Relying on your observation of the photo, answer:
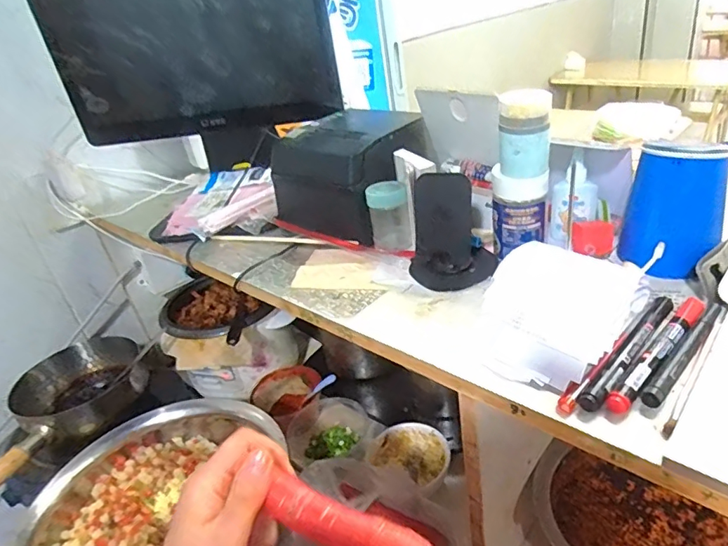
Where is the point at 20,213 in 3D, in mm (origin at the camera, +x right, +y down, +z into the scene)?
(-527, -91, 835)

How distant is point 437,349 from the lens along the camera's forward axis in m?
0.43

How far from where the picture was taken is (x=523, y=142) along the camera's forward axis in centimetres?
45.1

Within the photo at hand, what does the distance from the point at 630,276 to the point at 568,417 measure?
0.13 metres

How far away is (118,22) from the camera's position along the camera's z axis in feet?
2.27

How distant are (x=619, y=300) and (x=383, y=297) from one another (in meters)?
0.22

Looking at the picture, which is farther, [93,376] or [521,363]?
[93,376]

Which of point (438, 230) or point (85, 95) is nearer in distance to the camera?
point (438, 230)

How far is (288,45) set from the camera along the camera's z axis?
70.2 centimetres

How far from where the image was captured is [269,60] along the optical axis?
713 millimetres

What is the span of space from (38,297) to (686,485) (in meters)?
0.97

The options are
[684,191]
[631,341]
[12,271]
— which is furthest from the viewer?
[12,271]

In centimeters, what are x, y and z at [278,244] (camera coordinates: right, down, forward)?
(-10.7, -3.6, 65.8)

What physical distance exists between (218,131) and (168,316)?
316 millimetres

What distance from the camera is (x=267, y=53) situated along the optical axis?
2.328ft

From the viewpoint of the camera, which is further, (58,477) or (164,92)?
(164,92)

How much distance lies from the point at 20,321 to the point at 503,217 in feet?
2.77

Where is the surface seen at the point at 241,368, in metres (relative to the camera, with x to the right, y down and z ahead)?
(-0.197, 0.154, 0.847)

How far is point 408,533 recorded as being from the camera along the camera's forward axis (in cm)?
29.4

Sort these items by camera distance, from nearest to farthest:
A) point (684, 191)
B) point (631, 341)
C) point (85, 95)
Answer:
point (631, 341)
point (684, 191)
point (85, 95)

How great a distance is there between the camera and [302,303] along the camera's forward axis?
1.736 feet

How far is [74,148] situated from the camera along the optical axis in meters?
0.83

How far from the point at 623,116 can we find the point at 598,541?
233.6 centimetres
